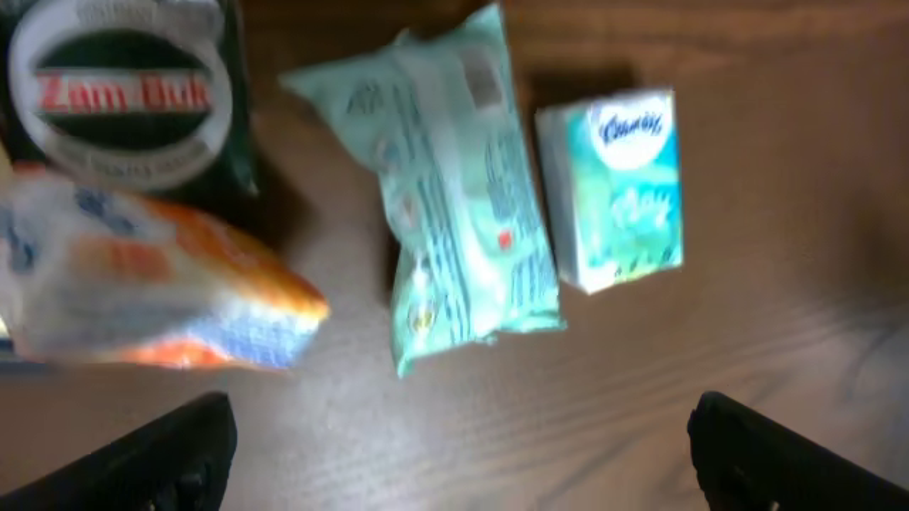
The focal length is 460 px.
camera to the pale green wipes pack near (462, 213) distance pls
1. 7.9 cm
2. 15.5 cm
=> 2.
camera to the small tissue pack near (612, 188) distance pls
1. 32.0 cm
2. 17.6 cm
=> 2.
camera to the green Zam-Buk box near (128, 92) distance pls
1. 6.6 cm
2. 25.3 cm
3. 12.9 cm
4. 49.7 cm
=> 3.
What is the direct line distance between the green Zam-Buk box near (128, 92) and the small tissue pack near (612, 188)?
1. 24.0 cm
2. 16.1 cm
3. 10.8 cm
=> 2.
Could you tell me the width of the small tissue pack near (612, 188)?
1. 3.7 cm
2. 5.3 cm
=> 2.
